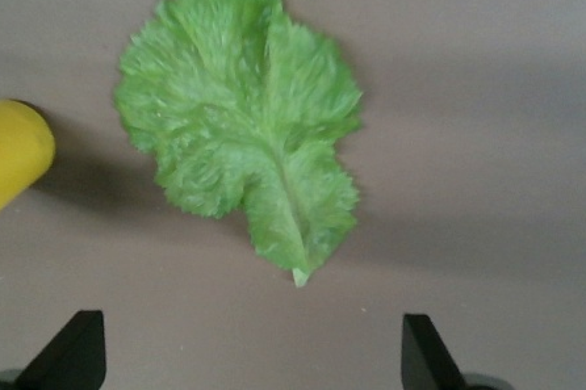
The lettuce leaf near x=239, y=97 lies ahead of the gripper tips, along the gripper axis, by 3.8 in.
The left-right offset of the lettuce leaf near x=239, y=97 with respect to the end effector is 0.5 in left.
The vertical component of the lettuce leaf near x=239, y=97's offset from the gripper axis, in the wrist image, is 2.7 in up.
